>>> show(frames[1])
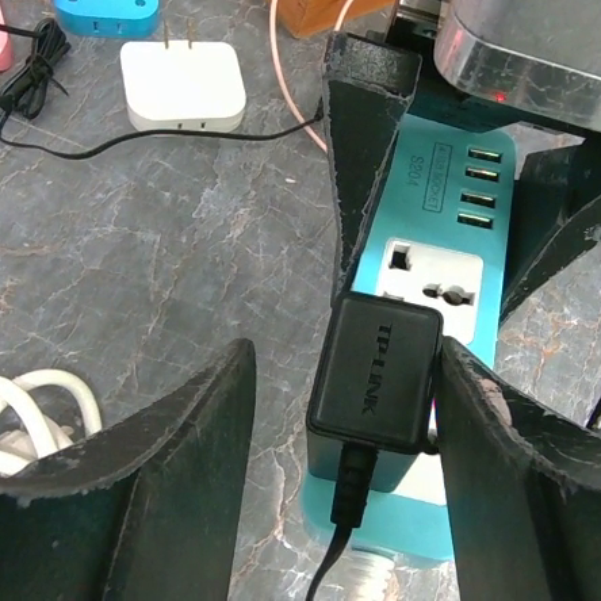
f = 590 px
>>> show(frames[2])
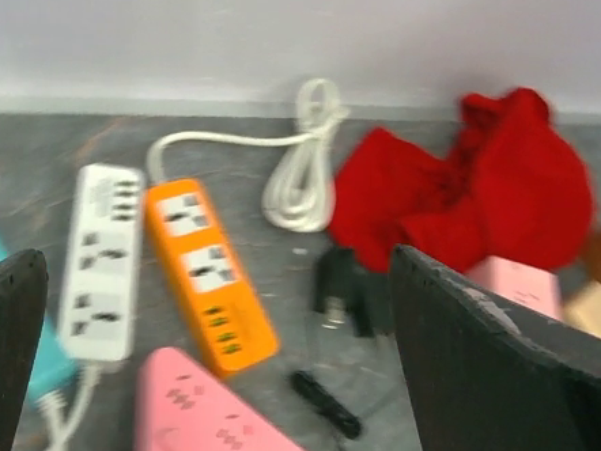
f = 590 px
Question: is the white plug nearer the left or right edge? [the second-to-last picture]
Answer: left

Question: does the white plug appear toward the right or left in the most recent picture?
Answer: left

